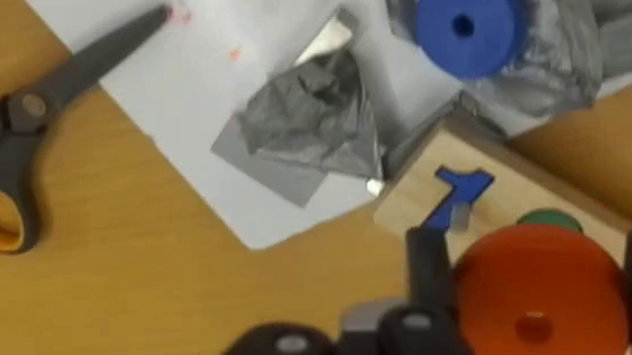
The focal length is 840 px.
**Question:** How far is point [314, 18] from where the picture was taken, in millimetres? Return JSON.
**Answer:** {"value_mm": 316}

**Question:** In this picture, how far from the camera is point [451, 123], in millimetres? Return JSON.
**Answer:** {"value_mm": 310}

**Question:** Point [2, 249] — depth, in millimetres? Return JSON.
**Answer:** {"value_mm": 429}

